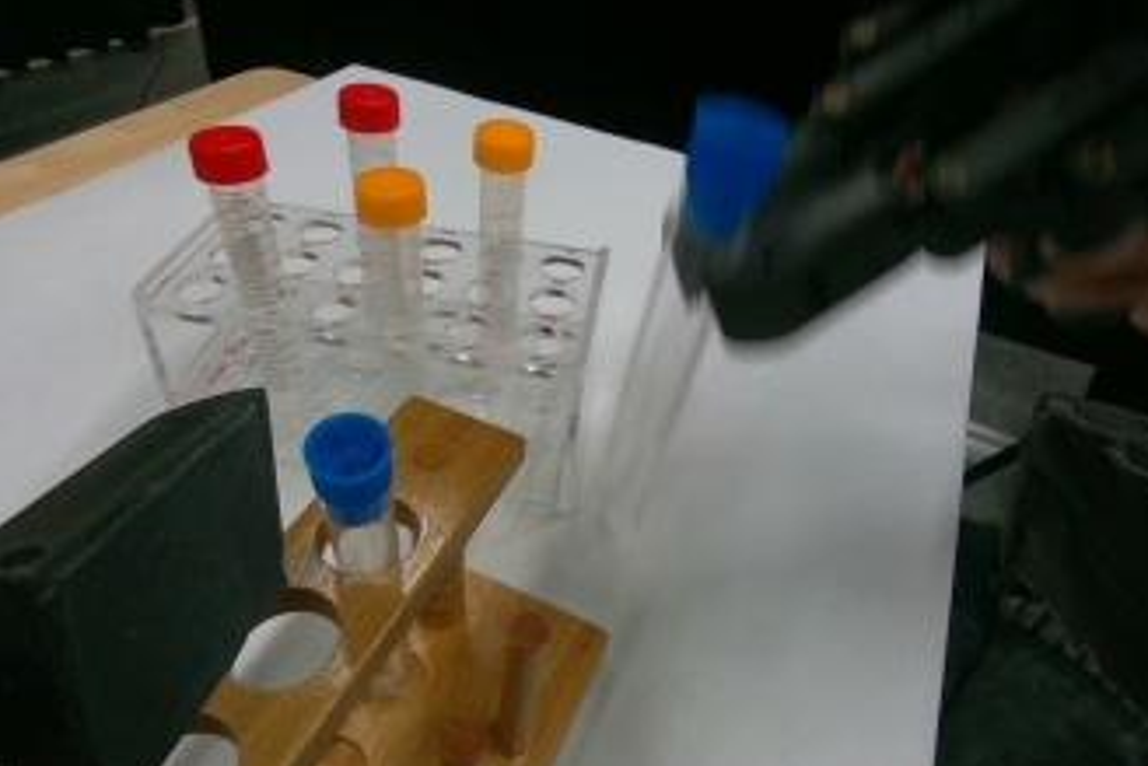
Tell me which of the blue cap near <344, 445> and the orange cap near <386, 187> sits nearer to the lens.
The blue cap
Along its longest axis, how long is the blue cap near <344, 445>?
Approximately 0.021 m
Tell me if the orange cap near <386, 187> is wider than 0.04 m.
No
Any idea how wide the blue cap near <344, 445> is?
Approximately 0.014 m
